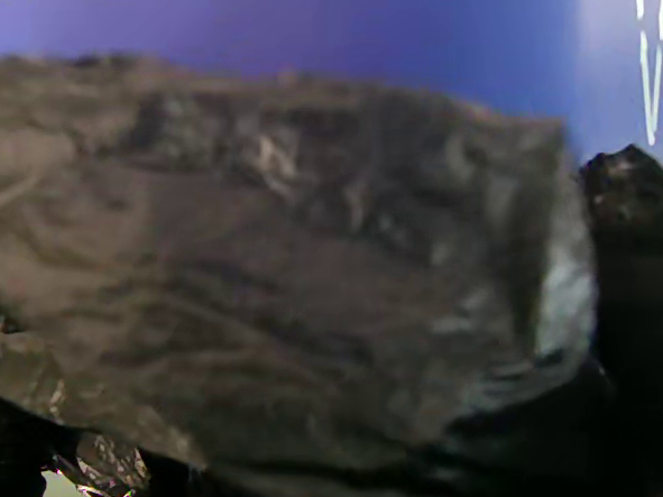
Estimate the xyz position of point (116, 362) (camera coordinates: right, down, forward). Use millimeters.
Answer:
(-25, 14, 70)

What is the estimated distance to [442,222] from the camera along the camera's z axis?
7.1 centimetres

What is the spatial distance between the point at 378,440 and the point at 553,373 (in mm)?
21

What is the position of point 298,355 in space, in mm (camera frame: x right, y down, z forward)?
(-4, 12, 68)

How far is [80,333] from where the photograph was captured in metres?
0.071

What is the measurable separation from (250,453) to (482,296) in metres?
0.031

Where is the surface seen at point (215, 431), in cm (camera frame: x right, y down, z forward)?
(-1.3, 2.1, 6.7)

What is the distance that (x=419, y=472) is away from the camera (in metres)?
0.066

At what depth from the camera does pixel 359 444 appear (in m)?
0.066

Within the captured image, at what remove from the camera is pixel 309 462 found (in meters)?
0.066

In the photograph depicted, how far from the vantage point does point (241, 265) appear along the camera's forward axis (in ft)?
0.232

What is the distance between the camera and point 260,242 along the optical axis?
71 millimetres

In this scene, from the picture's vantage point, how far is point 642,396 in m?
0.067

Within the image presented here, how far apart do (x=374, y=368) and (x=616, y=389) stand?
2.8 centimetres

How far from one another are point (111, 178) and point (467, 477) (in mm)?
54

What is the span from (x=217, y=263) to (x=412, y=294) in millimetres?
23

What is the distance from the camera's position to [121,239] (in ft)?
0.239
